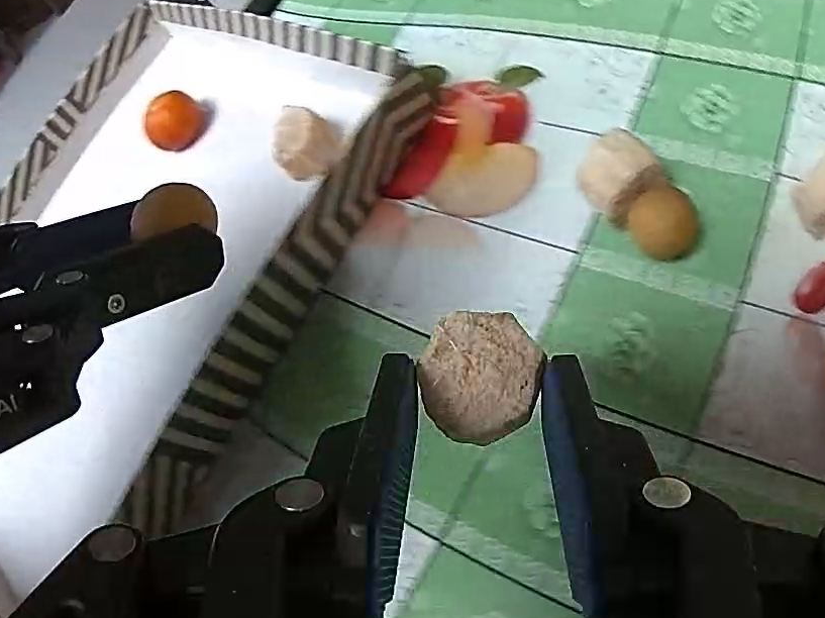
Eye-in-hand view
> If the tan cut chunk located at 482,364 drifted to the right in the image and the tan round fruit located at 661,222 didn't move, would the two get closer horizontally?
yes
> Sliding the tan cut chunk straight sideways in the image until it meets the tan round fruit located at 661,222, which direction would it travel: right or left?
right
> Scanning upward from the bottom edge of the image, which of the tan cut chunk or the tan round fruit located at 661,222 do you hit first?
the tan cut chunk
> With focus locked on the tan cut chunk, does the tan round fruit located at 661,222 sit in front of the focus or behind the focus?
behind the focus
